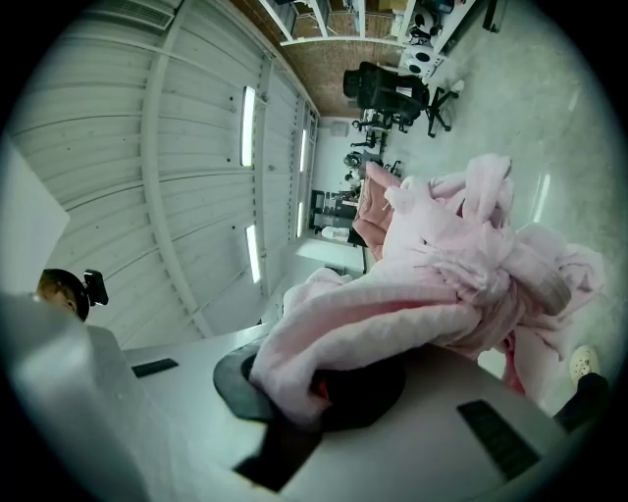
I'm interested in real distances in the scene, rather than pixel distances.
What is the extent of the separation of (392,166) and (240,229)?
4018mm

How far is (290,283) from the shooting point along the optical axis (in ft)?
17.508

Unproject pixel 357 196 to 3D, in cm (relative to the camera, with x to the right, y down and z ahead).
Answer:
(87.2, -104.6, 283.3)

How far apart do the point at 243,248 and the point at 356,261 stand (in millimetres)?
3439

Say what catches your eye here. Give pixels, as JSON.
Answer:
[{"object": "cloth", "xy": [433, 284]}]

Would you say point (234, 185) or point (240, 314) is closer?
point (234, 185)

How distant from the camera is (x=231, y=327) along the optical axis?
9.597ft

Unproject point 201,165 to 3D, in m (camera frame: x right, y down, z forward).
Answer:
(-1.566, -1.162, 1.615)

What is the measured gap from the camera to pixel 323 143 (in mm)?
4794

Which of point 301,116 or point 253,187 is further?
point 301,116

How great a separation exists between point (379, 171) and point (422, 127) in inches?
79.72

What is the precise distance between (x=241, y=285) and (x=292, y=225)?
2900mm

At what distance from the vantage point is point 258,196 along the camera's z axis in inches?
116.31

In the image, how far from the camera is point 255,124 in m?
2.286

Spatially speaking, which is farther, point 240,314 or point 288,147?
point 288,147

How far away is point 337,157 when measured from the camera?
4.858 meters

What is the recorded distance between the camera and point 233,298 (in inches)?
114.77

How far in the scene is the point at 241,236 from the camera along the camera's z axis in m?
2.896
